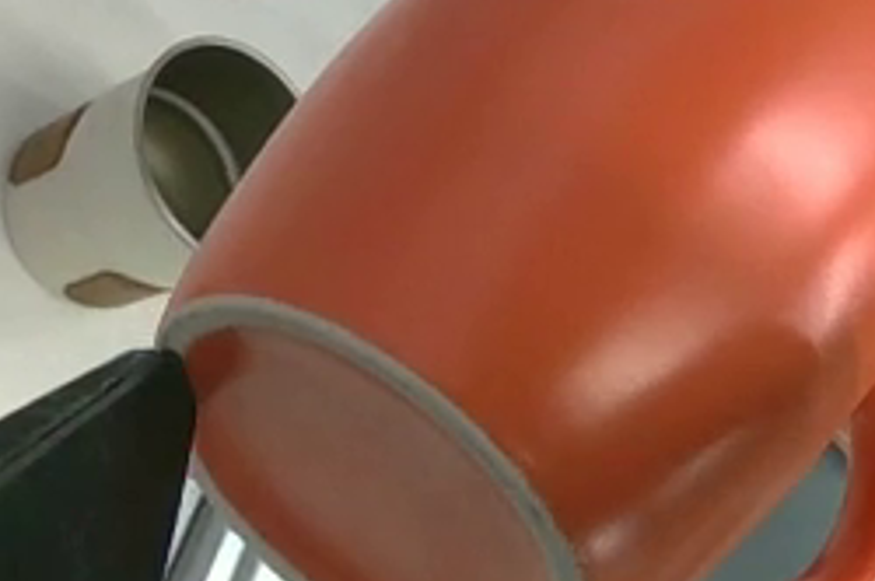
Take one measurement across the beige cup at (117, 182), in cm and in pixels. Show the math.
Physical span ≈ 10.1 cm
Opposite edges: (47, 288), (212, 41)
Span in pixels = √((212 − 47)² + (288 − 41)²) = 297 px
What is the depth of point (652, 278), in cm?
13.4
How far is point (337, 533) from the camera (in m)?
0.150
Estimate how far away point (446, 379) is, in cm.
12.5
